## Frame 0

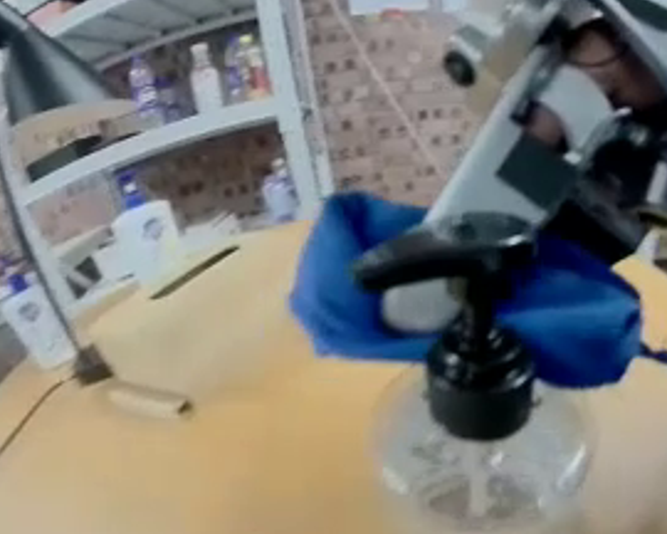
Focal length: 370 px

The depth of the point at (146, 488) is 25.2 centimeters.
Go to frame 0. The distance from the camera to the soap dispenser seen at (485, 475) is 8.3 centimeters.
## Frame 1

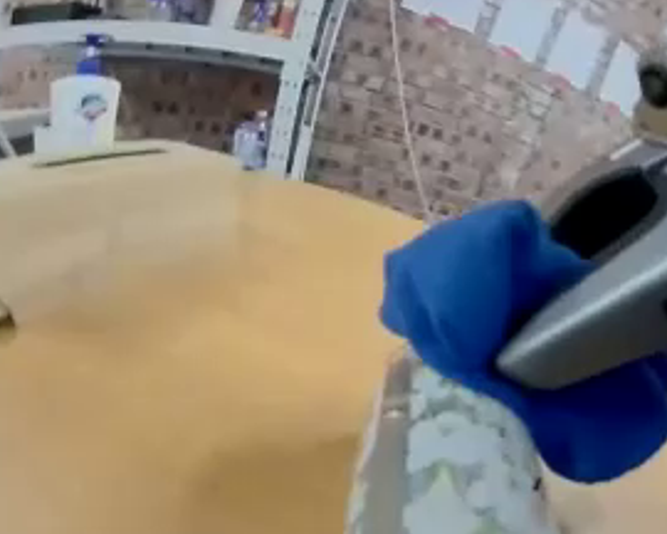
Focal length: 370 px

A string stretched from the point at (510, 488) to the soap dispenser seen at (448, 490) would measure 1.9 centimeters.
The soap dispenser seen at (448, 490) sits 8.8 centimeters from the camera.
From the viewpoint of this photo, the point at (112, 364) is 20.6 centimeters away.
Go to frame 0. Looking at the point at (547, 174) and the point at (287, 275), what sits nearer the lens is the point at (547, 174).
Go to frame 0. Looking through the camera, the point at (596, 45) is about 11.3 centimeters away.
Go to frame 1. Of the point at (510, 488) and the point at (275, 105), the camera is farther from the point at (275, 105).
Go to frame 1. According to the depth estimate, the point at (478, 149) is 152.9 centimeters from the camera.
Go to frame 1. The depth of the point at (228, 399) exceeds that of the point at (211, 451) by 3.3 centimeters.
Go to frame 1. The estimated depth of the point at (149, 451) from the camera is 15.6 centimeters.
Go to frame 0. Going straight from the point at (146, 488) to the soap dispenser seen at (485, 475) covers 27.5 centimeters.
